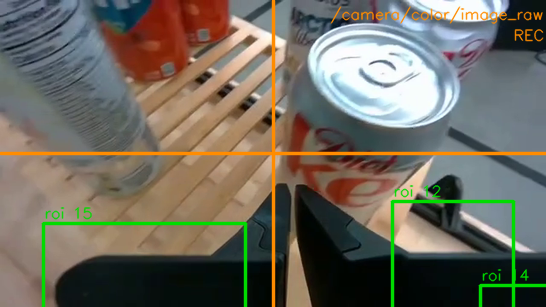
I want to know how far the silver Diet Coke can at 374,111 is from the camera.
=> 9.5 cm
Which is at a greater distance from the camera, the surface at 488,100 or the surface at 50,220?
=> the surface at 488,100
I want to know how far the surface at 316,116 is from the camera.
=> 10.5 cm
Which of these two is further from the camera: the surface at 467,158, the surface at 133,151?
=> the surface at 467,158
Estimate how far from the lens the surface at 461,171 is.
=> 137.1 cm
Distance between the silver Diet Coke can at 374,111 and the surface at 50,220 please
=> 42.3 cm
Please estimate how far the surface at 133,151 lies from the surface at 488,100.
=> 205.3 cm
